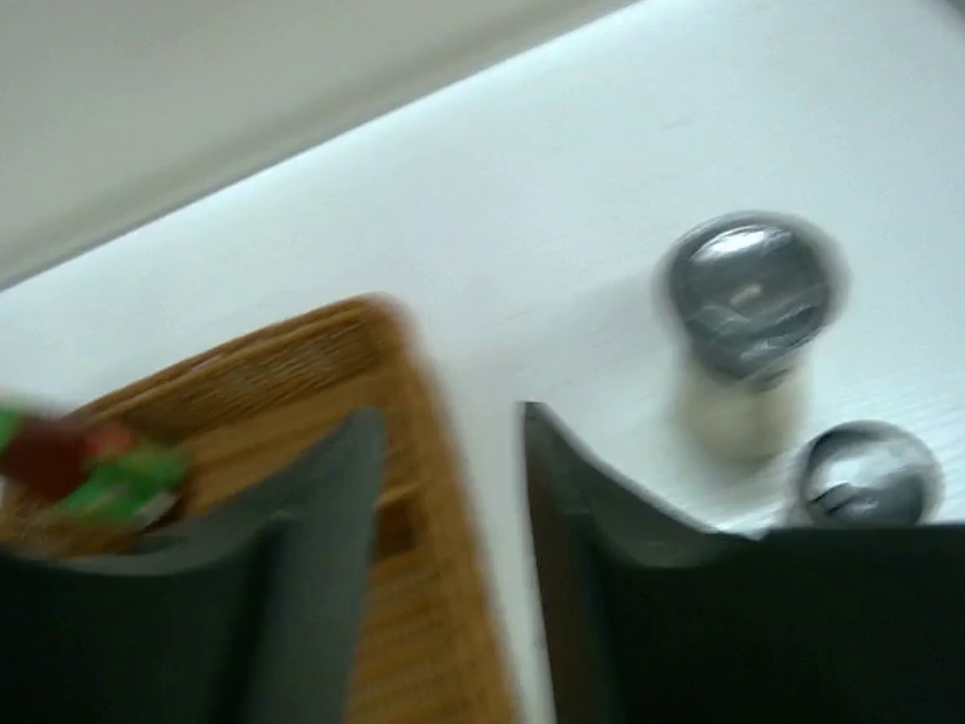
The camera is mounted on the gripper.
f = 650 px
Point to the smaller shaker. <862, 471>
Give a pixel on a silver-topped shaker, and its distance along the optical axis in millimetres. <747, 306>, 235 millimeters
